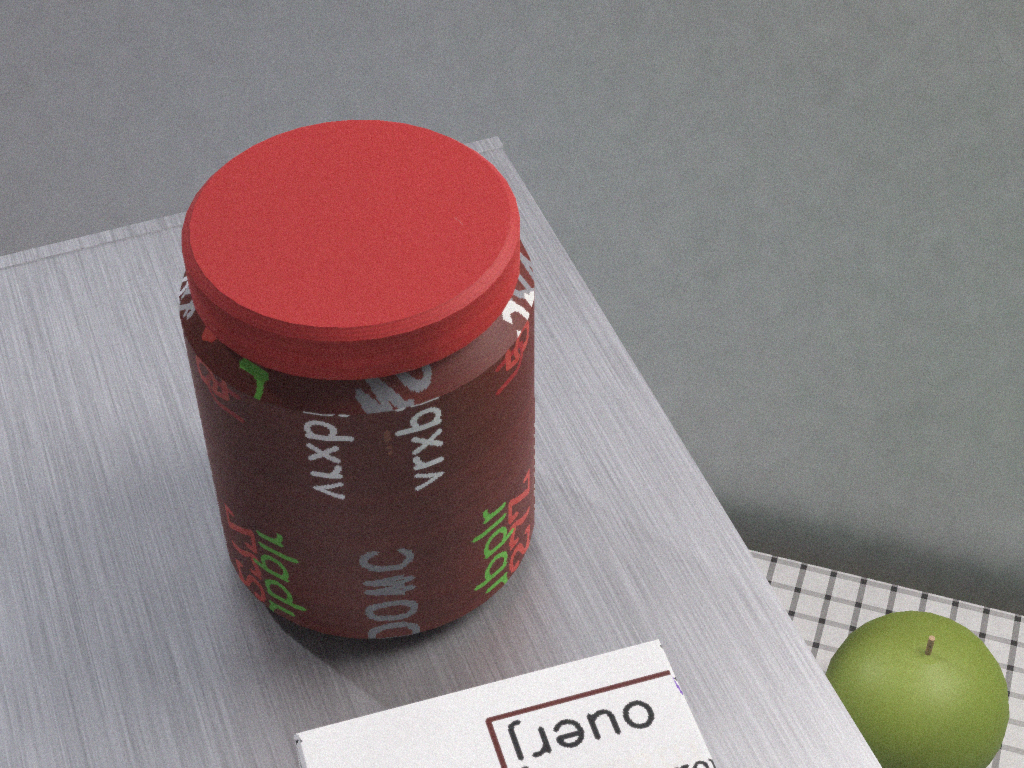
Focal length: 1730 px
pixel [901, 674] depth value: 695 millimeters
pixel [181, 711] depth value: 406 millimeters
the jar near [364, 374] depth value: 353 millimeters
